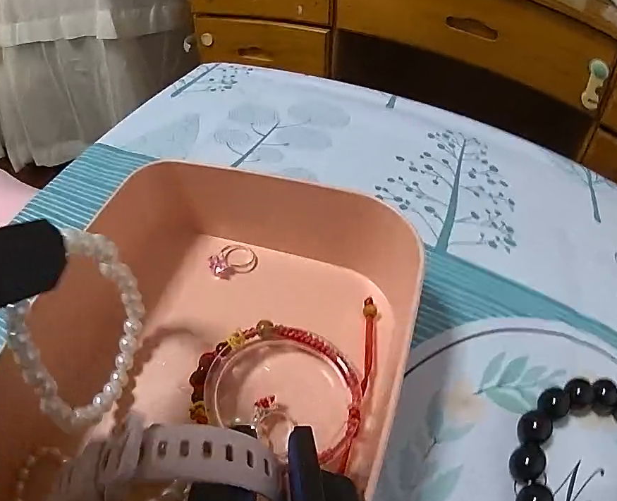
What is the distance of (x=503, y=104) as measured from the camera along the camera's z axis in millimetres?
698

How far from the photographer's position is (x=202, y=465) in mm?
87

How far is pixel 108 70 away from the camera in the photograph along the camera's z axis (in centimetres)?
90.8

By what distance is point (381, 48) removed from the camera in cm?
74.5

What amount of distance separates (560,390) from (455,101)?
0.703 m

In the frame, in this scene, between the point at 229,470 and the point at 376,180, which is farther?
the point at 376,180

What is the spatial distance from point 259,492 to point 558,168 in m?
0.305

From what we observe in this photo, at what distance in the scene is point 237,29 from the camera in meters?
0.841

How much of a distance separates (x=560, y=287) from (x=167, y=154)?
0.247 m

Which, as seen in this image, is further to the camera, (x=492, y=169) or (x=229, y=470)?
(x=492, y=169)

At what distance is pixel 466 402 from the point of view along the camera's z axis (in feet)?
0.525

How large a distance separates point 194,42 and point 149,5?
147 mm

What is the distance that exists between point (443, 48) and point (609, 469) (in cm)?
71.6

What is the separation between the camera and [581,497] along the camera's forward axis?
5.14 inches

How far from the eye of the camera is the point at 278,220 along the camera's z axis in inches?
7.69

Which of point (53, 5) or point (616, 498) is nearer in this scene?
point (616, 498)

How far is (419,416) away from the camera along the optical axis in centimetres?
15.6

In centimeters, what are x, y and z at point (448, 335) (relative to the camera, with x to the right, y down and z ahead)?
(6.2, 3.5, 18.2)

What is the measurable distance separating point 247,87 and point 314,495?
0.320m

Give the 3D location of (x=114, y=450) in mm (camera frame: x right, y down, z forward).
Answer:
(-51, 51, 96)

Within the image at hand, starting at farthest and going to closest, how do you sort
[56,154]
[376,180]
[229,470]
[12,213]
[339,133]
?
[56,154] → [12,213] → [339,133] → [376,180] → [229,470]

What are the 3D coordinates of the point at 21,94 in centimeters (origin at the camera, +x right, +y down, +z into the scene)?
(-86.7, -54.2, 108.7)

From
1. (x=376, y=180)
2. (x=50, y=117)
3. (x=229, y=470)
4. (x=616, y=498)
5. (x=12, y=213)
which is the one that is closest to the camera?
(x=229, y=470)
